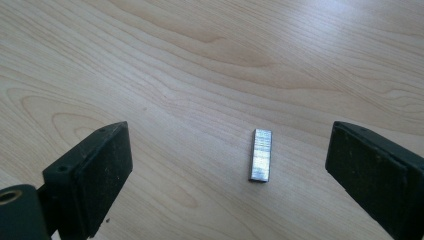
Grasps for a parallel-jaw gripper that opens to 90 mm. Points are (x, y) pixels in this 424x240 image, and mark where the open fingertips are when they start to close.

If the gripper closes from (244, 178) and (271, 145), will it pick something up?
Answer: No

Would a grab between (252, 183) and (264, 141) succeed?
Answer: No

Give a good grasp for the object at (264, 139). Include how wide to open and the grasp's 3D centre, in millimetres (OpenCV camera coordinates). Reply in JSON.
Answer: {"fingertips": [[235, 152], [283, 160]], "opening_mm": 35, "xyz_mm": [34, 26, 156]}

